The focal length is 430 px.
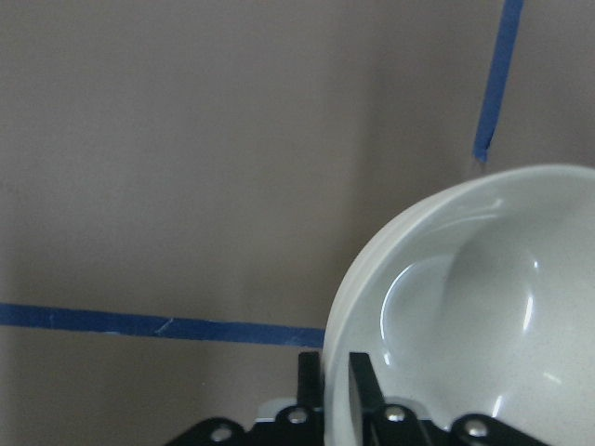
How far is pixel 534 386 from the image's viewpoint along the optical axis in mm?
214

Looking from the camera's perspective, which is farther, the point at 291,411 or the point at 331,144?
the point at 331,144

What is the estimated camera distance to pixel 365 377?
0.137 meters

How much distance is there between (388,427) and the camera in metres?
0.107

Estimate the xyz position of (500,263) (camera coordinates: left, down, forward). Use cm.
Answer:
(-10.1, 1.9, 21.7)

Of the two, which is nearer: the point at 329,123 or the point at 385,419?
the point at 385,419

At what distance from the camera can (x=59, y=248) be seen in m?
0.186

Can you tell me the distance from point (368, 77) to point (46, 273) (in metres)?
0.167

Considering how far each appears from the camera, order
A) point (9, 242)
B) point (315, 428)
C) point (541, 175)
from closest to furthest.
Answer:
point (315, 428)
point (541, 175)
point (9, 242)

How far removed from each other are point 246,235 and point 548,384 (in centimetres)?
16.3

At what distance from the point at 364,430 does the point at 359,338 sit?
0.322ft

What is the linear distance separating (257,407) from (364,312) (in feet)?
0.232

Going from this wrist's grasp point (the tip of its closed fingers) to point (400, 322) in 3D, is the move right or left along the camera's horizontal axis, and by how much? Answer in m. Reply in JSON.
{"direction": "right", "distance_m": 0.039}

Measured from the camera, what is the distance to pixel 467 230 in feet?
0.700

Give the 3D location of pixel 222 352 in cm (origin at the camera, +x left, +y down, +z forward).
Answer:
(3.7, 6.1, 20.6)

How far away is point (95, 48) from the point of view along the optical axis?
0.579 feet

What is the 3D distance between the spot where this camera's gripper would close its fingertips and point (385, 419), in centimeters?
5.1

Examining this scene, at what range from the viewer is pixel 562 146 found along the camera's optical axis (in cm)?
21.9

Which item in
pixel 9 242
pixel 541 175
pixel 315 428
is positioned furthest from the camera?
pixel 9 242

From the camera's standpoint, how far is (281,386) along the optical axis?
0.700 ft

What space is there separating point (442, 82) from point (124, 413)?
0.216 meters

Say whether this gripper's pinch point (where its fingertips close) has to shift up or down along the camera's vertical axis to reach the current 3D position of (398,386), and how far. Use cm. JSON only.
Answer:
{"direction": "down", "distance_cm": 2.6}

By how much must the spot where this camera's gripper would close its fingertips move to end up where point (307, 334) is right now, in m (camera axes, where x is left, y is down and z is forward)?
(0.009, -0.003, 0.051)

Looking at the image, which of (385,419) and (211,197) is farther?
(211,197)

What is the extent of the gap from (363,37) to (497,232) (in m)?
0.113

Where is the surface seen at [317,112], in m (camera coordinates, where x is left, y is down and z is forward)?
(-0.008, -0.051, 0.196)

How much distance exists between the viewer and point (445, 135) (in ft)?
0.681
